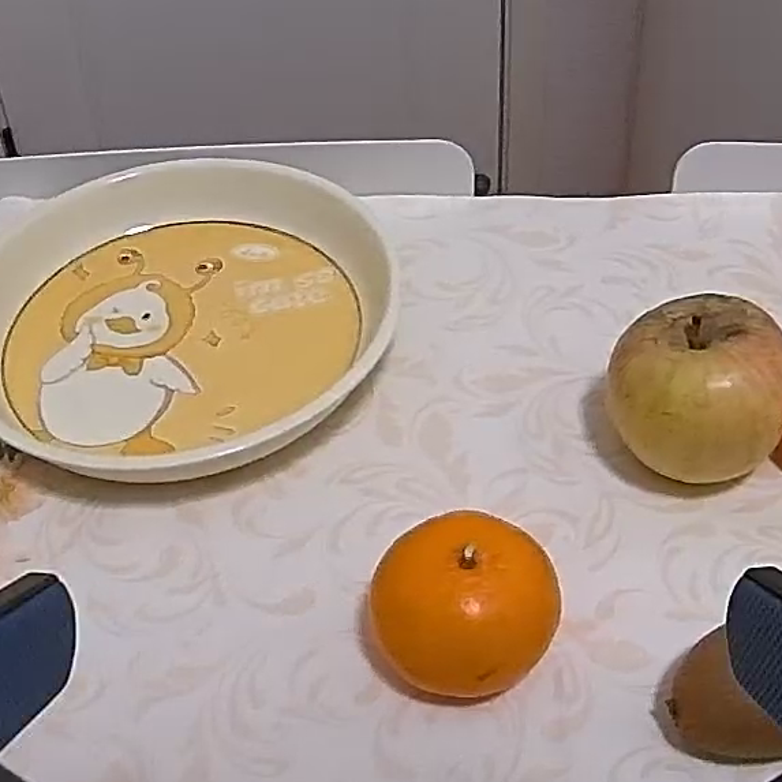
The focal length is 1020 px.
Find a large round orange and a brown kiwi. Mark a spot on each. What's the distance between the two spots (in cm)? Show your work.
Large round orange: pixel (464, 597), depth: about 29.6 cm
Brown kiwi: pixel (706, 714), depth: about 28.6 cm
Offset in the image plane: about 8.3 cm
Depth offset = 29.6 - 28.6 = 1.0 cm
Straight-line distance = sqrt(offset in the image plane^2 + depth offset^2) = sqrt(8.3^2 + 1.0^2) = 8.4 cm
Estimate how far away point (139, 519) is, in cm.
37.4
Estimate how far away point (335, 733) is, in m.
0.310
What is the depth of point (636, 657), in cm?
32.5
